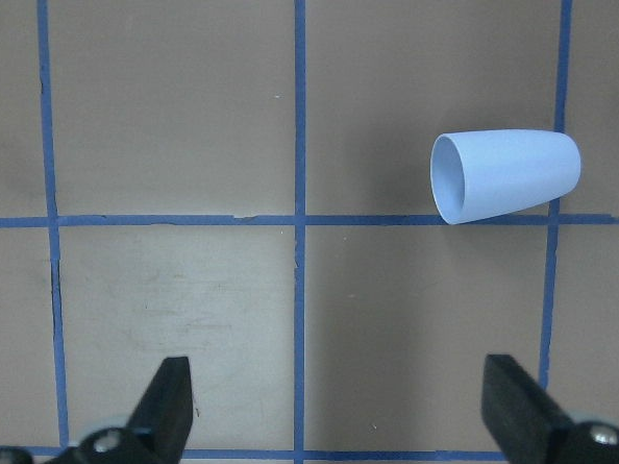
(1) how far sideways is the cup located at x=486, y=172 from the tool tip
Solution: For the cup located at x=486, y=172: 127 millimetres right.
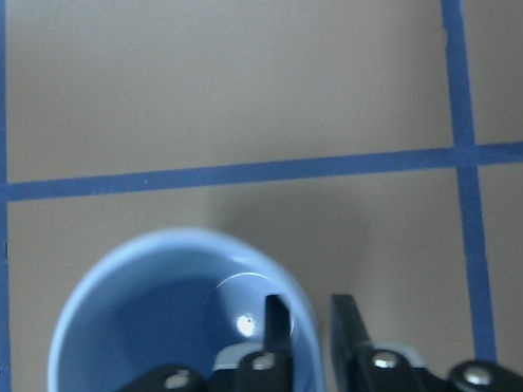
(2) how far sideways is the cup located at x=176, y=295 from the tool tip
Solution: For the cup located at x=176, y=295: 55 millimetres left.
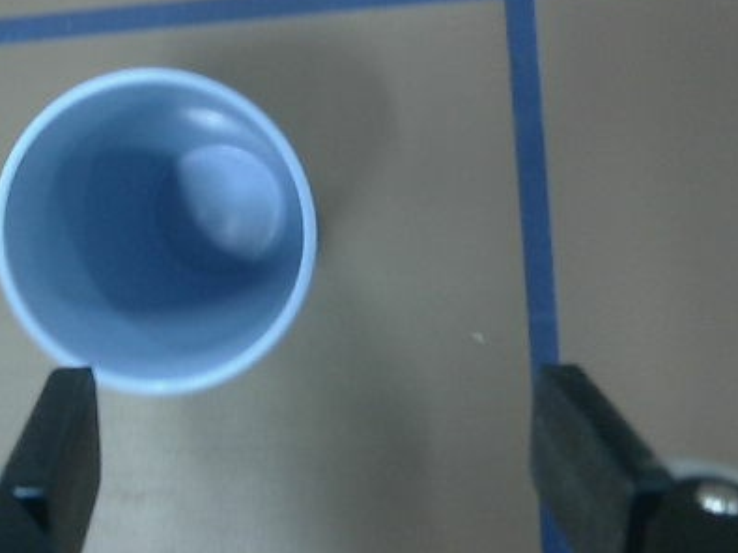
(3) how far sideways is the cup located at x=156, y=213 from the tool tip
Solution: For the cup located at x=156, y=213: 49 millimetres left.
